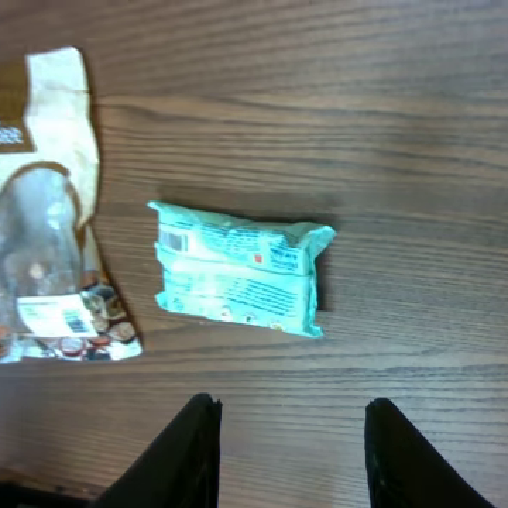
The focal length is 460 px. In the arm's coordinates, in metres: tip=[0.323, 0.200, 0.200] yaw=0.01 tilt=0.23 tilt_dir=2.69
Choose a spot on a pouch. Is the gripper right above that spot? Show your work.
Pouch: at (14, 212)
Where the gripper would land: (373, 204)
Gap right in the picture ≈ -0.254 m
Gap up in the picture ≈ -0.016 m
Picture right, in the arm's axes = (cos(yaw), sin(yaw)) = (cos(0.01), sin(0.01)) = (1.000, 0.010)
Picture up, in the arm's axes = (-sin(yaw), cos(yaw)) = (-0.010, 1.000)
Move = gap right * picture right + gap up * picture up = -0.254 * (1.000, 0.010) + (-0.016) * (-0.010, 1.000) = (-0.254, -0.019) m
New position = tip + move = (0.323, 0.200) + (-0.254, -0.019) = (0.069, 0.181) m
Length of the move = sqrt((-0.254)^2 + (-0.019)^2) = 0.255 m
Lined up (within 0.02 m)? 0.255 >= 0.02, so no
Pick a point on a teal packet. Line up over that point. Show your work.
Teal packet: at (240, 268)
Where the gripper would land: (373, 204)
Gap right in the picture ≈ -0.081 m
Gap up in the picture ≈ -0.042 m
Picture right, in the arm's axes = (cos(yaw), sin(yaw)) = (cos(0.01), sin(0.01)) = (1.000, 0.010)
Picture up, in the arm's axes = (-sin(yaw), cos(yaw)) = (-0.010, 1.000)
Move = gap right * picture right + gap up * picture up = -0.081 * (1.000, 0.010) + (-0.042) * (-0.010, 1.000) = (-0.081, -0.043) m
New position = tip + move = (0.323, 0.200) + (-0.081, -0.043) = (0.242, 0.157) m
Length of the move = sqrt((-0.081)^2 + (-0.043)^2) = 0.092 m
Already lined up (within 0.02 m)? 0.092 >= 0.02, so no
